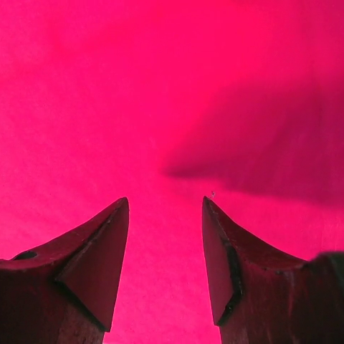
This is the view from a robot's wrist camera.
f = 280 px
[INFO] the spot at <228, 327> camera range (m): 0.076
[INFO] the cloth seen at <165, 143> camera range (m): 0.157
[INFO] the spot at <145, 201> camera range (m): 0.181
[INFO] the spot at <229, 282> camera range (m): 0.072
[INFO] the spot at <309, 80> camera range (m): 0.124
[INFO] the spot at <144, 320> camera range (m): 0.254
